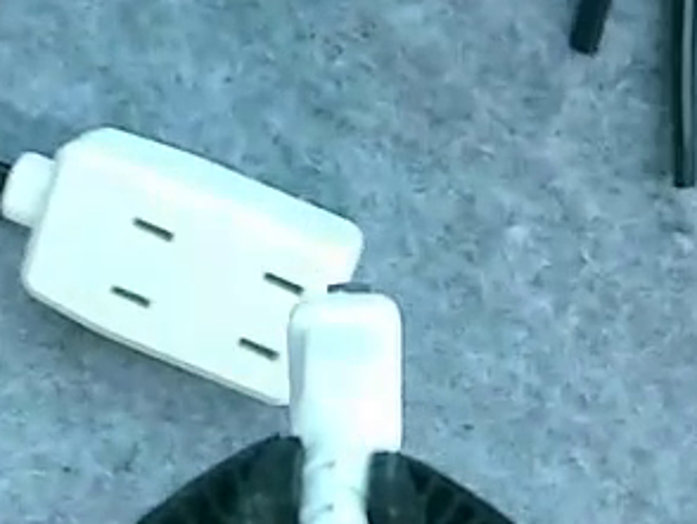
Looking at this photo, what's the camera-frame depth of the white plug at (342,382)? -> 13.3 centimeters
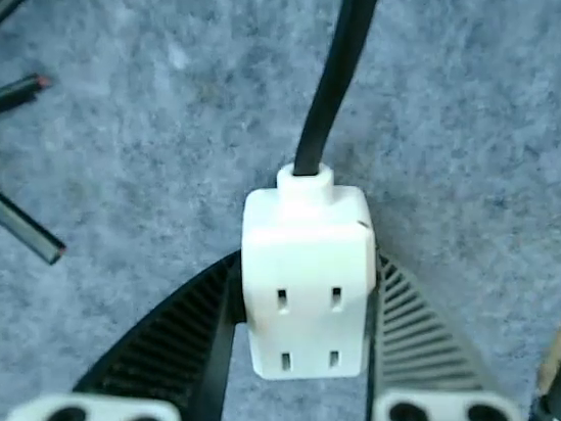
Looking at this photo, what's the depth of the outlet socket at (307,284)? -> 10.6 centimeters
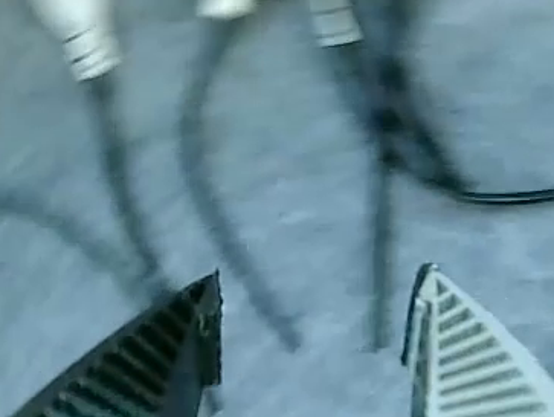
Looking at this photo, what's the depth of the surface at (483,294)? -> 24.5 centimeters
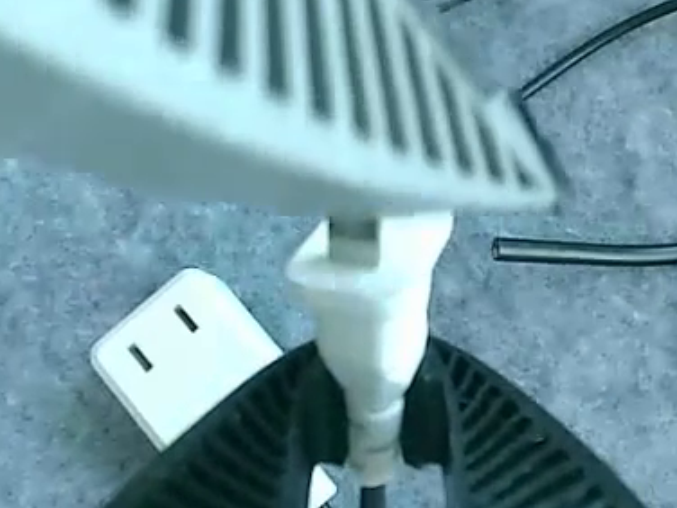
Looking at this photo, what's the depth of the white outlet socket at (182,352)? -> 17.6 centimeters
